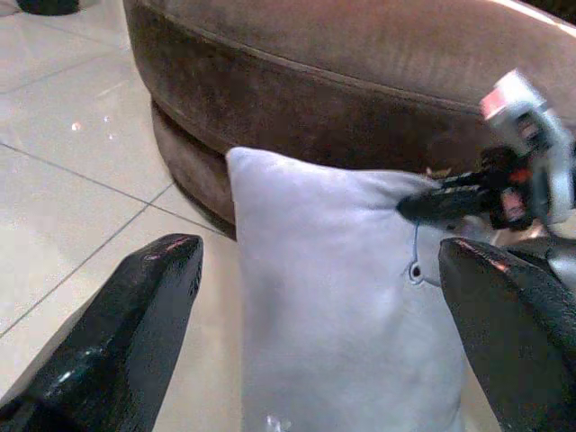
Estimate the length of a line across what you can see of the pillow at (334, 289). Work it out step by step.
Real span ≈ 16.8 cm
Endpoints: (243, 295), (432, 284)
Span in pixels = sqrt((432 - 243)^2 + (295 - 284)^2) = 189 px
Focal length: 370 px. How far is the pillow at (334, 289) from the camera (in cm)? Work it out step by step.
Depth = focal length * real span / span in pixels = 370 * 16.8 / 189 = 32.9 cm
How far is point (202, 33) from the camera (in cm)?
40.7
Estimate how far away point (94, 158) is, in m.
0.782
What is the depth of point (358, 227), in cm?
32.2
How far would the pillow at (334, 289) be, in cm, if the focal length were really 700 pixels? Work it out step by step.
Depth = focal length * real span / span in pixels = 700 * 16.8 / 189 = 62.2 cm
